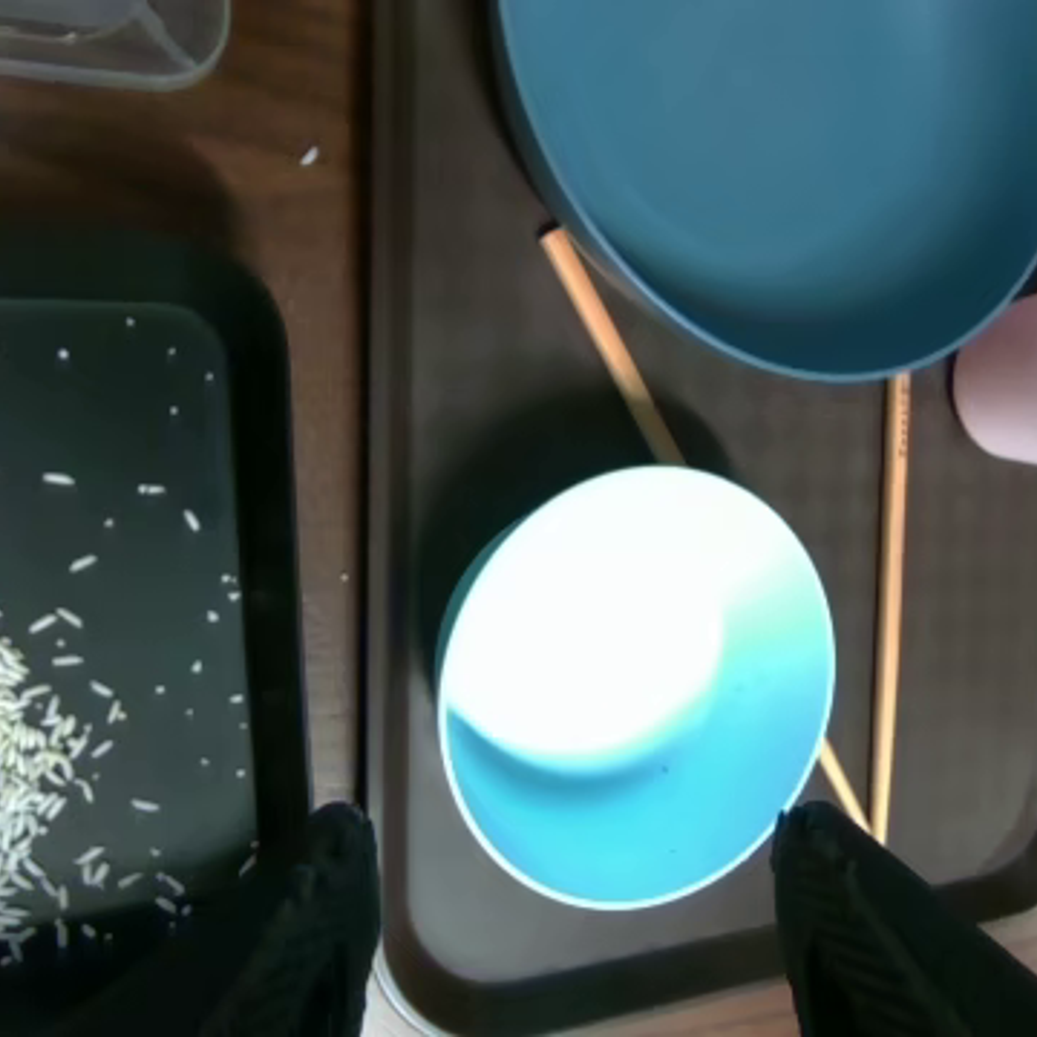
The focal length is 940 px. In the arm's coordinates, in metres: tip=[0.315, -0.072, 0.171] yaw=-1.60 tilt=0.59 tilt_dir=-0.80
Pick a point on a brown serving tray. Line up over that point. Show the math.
Brown serving tray: pixel (499, 422)
Going straight down, the gripper lands at: (297, 620)
Offset right in the image: about 0.060 m
Offset up in the image: about 0.054 m
Image right, in the arm's axes = (cos(yaw), sin(yaw)) = (cos(-1.60), sin(-1.60)) = (-0.029, -1.000)
Image up, in the arm's axes = (-sin(yaw), cos(yaw)) = (1.000, -0.029)
Move = offset right * image right + offset up * image up = 0.060 * (-0.029, -1.000) + 0.054 * (1.000, -0.029) = (0.052, -0.062) m
New position = tip + move = (0.315, -0.072) + (0.052, -0.062) = (0.367, -0.134) m
Distance to move = sqrt(0.052^2 + (-0.062)^2) = 0.081 m
Lined up before moving (within 0.02 m)? 0.081 >= 0.02, so no
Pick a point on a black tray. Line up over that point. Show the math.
Black tray: pixel (162, 318)
Going straight down, the gripper lands at: (297, 620)
Offset right in the image: about -0.031 m
Offset up in the image: about 0.078 m
Image right, in the arm's axes = (cos(yaw), sin(yaw)) = (cos(-1.60), sin(-1.60)) = (-0.029, -1.000)
Image up, in the arm's axes = (-sin(yaw), cos(yaw)) = (1.000, -0.029)
Move = offset right * image right + offset up * image up = -0.031 * (-0.029, -1.000) + 0.078 * (1.000, -0.029) = (0.079, 0.029) m
New position = tip + move = (0.315, -0.072) + (0.079, 0.029) = (0.394, -0.043) m
Distance to move = sqrt(0.079^2 + 0.029^2) = 0.084 m
Lined up before moving (within 0.02 m)? 0.084 >= 0.02, so no
